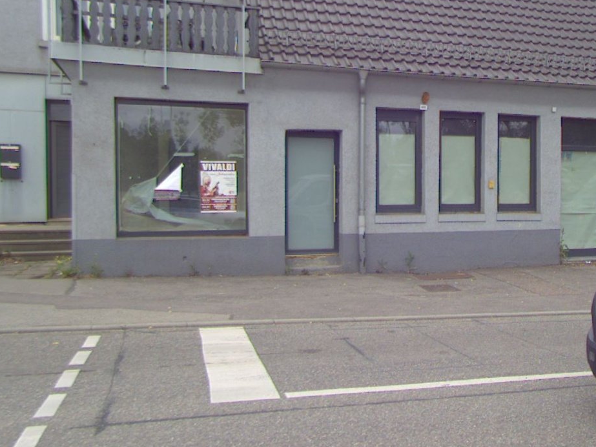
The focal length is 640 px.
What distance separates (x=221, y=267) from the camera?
436 inches

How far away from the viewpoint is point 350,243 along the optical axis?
1154cm

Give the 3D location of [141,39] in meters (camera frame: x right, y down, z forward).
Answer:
(-2.44, -2.83, 10.55)

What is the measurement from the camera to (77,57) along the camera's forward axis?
10.3 meters

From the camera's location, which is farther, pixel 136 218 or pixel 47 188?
pixel 47 188

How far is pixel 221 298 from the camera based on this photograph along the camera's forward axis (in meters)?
8.62

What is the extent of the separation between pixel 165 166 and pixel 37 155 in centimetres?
474

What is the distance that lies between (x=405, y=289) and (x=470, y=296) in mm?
985

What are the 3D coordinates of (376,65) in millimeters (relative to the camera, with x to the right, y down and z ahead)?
(1384, -2670, 11063)

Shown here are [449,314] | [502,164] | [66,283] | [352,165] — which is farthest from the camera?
[502,164]

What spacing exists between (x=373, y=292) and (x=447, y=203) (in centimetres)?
369

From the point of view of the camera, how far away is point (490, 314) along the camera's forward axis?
803cm

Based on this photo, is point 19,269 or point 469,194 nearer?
point 19,269

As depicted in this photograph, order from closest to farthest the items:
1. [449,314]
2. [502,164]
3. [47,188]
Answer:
[449,314], [502,164], [47,188]

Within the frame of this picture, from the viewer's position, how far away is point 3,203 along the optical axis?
560 inches

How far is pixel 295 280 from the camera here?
988 centimetres

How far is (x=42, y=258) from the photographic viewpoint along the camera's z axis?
11118mm

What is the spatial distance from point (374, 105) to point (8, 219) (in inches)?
296

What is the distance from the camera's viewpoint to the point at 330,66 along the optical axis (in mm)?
10996

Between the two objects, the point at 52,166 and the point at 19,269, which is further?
the point at 52,166

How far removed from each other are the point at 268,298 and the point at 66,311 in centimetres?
238

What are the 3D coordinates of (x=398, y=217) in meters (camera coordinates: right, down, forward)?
(1.89, -0.11, 11.70)

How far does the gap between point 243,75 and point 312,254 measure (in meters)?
3.25
